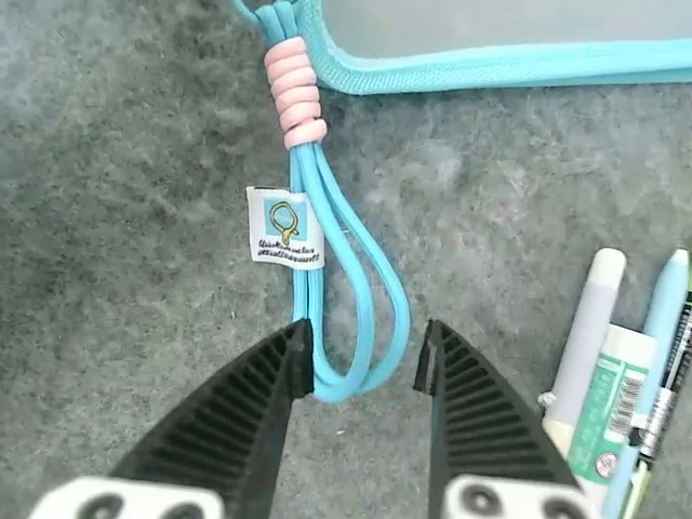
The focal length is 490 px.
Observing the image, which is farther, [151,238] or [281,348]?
[151,238]

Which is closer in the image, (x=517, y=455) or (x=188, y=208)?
(x=517, y=455)

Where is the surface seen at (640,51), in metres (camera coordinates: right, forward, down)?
(0.113, 0.194, -0.083)

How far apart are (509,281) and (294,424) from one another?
0.102 meters

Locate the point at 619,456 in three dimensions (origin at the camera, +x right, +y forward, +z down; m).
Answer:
(0.101, 0.188, 0.076)

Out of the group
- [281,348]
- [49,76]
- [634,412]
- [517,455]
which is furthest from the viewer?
[634,412]

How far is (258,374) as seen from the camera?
0.356ft

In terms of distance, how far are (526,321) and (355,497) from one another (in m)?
0.098

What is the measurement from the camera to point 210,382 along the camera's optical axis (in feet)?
0.337

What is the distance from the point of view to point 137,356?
182mm

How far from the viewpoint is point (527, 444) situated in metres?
0.088

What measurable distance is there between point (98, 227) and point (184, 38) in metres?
0.076

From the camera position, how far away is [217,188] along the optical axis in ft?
0.596

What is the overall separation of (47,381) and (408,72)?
0.174 meters

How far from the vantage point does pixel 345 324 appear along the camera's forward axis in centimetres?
19.0

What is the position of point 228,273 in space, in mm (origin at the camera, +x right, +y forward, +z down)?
(-48, 184, 5)

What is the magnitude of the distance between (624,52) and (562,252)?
82 mm

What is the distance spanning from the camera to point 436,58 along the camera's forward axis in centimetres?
18.4

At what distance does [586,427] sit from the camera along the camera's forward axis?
18.9cm

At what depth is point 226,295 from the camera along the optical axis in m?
0.184

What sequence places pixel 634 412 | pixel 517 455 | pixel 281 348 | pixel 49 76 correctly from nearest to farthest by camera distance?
pixel 517 455 < pixel 281 348 < pixel 49 76 < pixel 634 412

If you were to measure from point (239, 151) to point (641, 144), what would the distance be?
0.532 ft

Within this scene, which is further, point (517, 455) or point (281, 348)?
point (281, 348)
